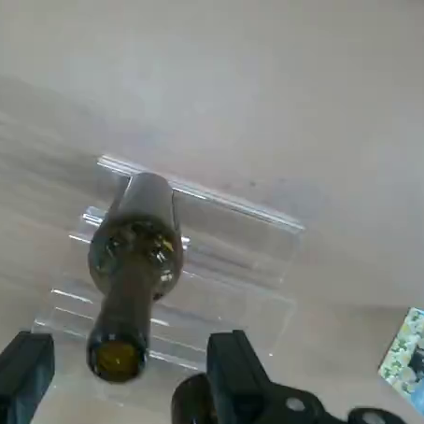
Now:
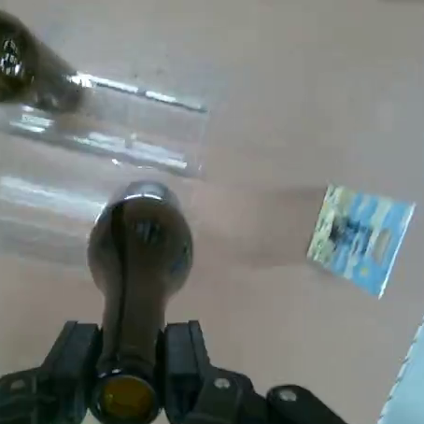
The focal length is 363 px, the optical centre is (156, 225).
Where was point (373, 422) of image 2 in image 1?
out of view
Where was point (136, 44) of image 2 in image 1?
[233, 155]
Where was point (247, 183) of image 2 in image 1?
[328, 299]
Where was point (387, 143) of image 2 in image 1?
out of view
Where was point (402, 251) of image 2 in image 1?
out of view
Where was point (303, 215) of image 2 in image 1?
[380, 333]
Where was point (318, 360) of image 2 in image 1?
out of view
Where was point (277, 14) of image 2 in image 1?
[386, 135]
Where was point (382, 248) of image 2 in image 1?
out of view
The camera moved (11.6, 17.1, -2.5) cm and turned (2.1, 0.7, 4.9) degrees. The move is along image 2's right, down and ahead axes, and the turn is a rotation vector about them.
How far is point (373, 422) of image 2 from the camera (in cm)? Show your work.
Match in image 1: out of view, so can't triangulate
Depth by eye: about 67.0 cm
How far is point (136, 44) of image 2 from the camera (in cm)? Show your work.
Match in image 1: (233, 155)
Lens distortion: small
Corrected for the turn = (233, 155) rotated by (-2.1, -0.7, -4.9) degrees = (222, 163)
Parallax in y = 163 - 44 = 119 px
Pixels from centre = 163 - 225 = -62 px
Depth = (focal length * move down - pixels from centre * move ahead) / parallax = (363 * 17.1 - (-62) * (-2.5)) / 119 = (6207.3 - 155) / 119 = 6052.3 / 119 = 50.9 cm
